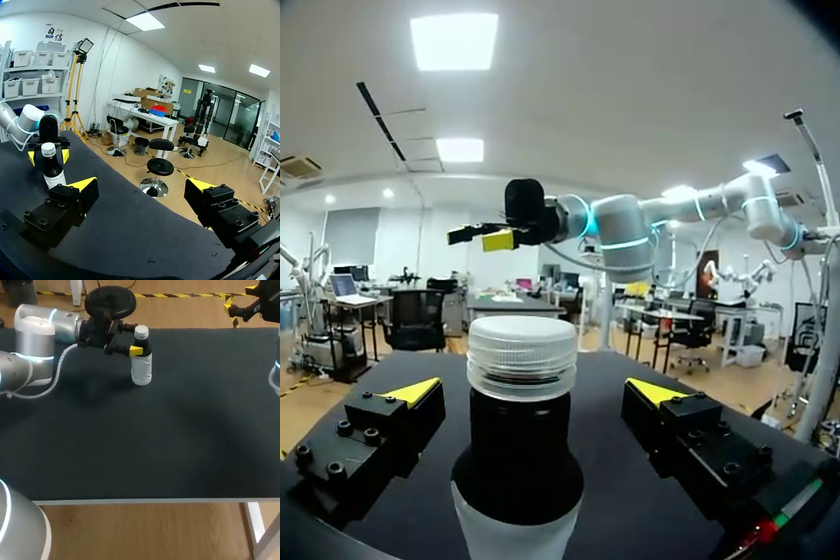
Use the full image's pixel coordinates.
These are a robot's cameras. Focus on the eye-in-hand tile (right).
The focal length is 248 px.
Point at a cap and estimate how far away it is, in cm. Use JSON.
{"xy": [521, 352], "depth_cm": 6.8}
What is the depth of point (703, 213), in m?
0.523
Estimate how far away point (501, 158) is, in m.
2.380
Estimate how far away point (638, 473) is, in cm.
20.3
